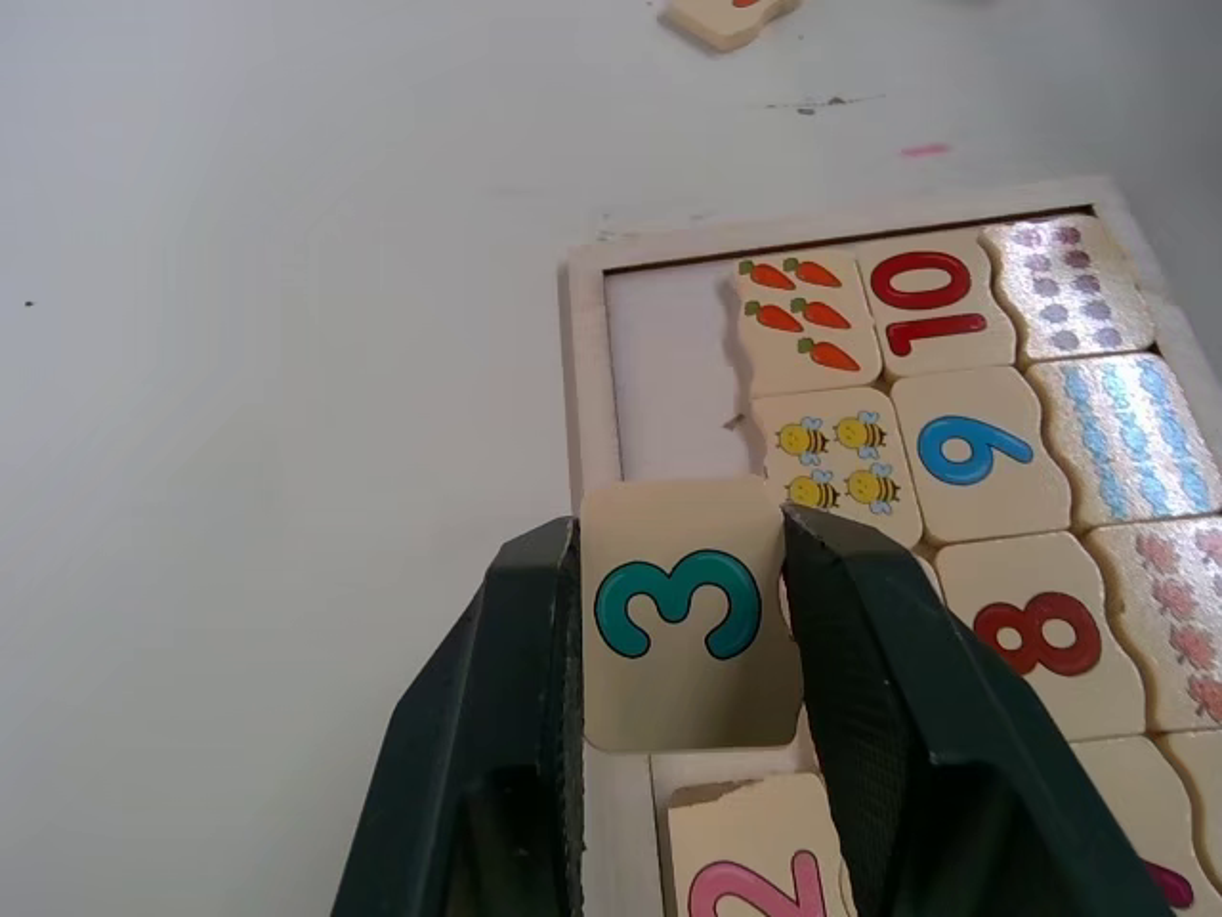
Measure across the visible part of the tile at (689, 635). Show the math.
Actual size: about 3.4 cm
Edges: (681, 482), (695, 749)
Size in pixels = sqrt((695 - 681)^2 + (749 - 482)^2) = 267 px
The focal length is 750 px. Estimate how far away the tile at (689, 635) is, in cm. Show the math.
Depth = focal length * actual size / size in pixels = 750 * 3.4 / 267 = 9.6 cm
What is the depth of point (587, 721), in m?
0.10
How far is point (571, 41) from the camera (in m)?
0.22
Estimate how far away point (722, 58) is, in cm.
20.7
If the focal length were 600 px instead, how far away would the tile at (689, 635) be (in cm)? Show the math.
Depth = focal length * actual size / size in pixels = 600 * 3.4 / 267 = 7.6 cm
